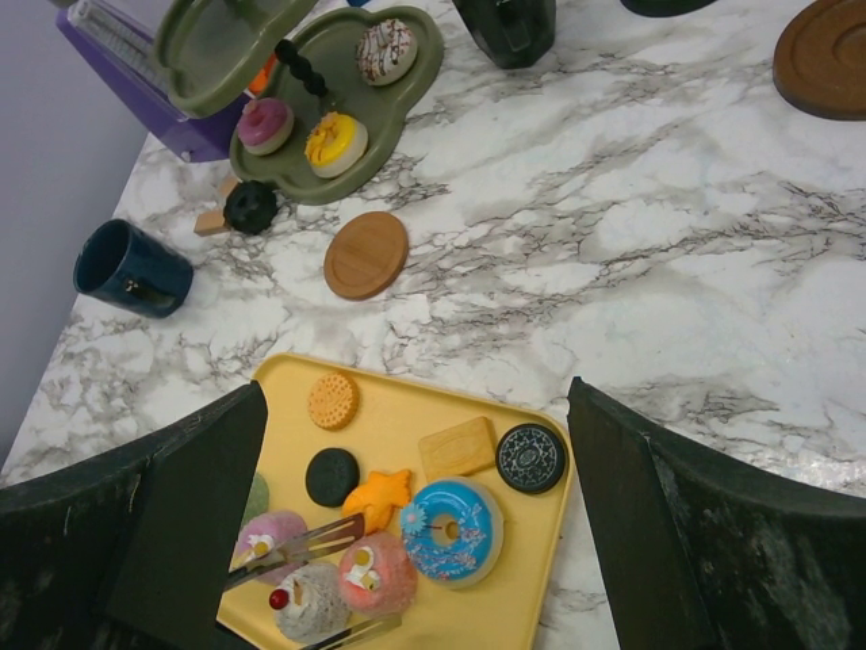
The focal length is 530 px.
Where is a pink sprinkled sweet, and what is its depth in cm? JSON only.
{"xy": [265, 122], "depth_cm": 60.3}
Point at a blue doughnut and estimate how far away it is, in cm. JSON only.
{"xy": [458, 558], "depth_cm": 33.0}
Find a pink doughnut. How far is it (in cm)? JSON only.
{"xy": [376, 572], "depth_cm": 35.1}
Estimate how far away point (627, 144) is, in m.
0.419
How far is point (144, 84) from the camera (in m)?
0.589
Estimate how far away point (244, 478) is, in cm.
13.3
